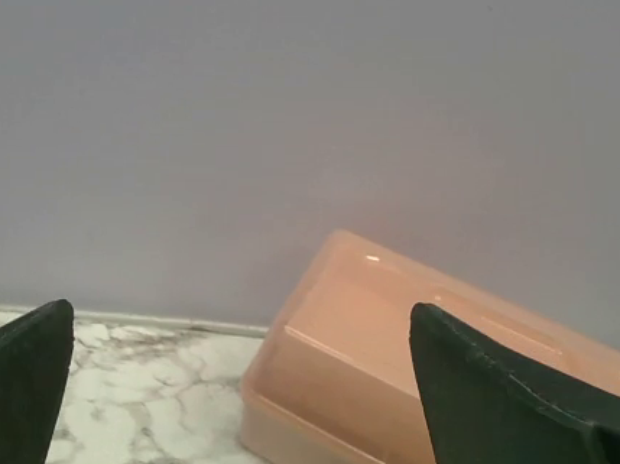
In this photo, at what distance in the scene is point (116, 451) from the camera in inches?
23.61

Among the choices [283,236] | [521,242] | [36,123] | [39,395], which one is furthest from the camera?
[521,242]

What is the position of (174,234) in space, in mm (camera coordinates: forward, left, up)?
(679, 166, -4)

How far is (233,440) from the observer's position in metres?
0.648

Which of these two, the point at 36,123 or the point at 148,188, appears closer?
the point at 36,123

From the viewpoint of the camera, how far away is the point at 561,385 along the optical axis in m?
0.094

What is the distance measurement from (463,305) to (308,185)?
21.4cm

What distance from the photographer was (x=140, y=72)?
1.803ft

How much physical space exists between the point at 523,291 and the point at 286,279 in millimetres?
334

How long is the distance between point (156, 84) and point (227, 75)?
0.235 ft

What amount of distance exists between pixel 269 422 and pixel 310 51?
377mm

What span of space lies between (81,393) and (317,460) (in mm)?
285

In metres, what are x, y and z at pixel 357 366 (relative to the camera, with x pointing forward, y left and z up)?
(0.510, -0.042, -0.121)

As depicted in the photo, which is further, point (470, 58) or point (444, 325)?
point (470, 58)

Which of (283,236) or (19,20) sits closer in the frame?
(19,20)

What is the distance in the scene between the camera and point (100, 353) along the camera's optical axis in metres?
0.692

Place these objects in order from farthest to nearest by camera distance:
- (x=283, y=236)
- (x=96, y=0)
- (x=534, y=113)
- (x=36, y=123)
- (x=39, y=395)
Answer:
(x=283, y=236)
(x=534, y=113)
(x=36, y=123)
(x=96, y=0)
(x=39, y=395)

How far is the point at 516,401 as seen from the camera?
0.289 ft

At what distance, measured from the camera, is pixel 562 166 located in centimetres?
68.0

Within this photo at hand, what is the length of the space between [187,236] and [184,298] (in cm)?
10.8

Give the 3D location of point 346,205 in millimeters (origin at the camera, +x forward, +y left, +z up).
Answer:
(680, -42, 31)

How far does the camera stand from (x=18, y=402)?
0.362ft

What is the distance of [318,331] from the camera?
0.526m
